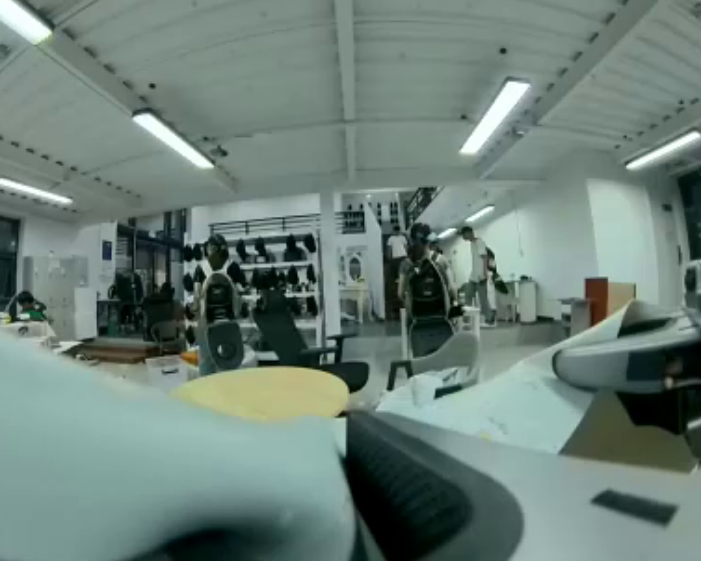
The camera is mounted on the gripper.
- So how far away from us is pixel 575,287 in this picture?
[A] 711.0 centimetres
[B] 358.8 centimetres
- [B]
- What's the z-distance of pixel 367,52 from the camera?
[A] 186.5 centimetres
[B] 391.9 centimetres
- [A]
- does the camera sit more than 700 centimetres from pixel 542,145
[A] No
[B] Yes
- [A]
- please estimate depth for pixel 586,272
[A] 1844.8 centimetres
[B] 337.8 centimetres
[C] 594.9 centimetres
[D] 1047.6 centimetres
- [B]
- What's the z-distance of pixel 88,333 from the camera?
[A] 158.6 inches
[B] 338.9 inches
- [A]
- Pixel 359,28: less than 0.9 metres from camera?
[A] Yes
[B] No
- [B]
